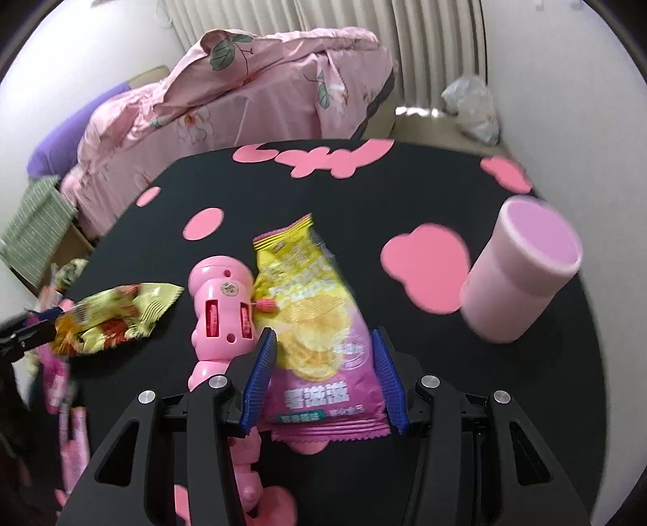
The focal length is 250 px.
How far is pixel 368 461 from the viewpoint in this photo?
9.0 cm

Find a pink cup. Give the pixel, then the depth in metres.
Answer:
[522, 271], 0.082 metres

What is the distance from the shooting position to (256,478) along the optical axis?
7.7cm

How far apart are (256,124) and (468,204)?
0.331 meters

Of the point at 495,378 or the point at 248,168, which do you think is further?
the point at 248,168

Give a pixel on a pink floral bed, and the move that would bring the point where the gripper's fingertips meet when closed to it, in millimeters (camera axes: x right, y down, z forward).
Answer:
(251, 101), offset (-115, -304, 185)

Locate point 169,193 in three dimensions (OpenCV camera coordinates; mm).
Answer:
(-204, -104, 272)

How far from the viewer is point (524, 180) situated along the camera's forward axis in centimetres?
20.8

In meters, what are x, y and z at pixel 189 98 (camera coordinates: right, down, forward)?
(-0.238, -0.308, 0.314)

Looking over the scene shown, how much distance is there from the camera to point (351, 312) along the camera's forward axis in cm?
12.3

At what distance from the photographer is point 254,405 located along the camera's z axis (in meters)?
0.074

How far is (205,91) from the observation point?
11.87 inches

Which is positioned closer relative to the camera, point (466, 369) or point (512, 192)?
point (466, 369)

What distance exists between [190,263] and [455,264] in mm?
200

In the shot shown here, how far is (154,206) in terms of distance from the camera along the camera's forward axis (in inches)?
10.24

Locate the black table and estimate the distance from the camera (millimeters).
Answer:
(404, 194), 204 millimeters

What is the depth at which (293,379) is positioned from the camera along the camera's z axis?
110mm

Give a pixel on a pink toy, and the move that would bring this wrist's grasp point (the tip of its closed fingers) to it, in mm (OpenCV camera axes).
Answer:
[223, 308], offset (-49, -20, -19)

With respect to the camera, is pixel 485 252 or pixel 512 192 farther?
pixel 512 192

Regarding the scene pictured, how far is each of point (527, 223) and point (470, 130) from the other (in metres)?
1.608

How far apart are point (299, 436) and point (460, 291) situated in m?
0.125
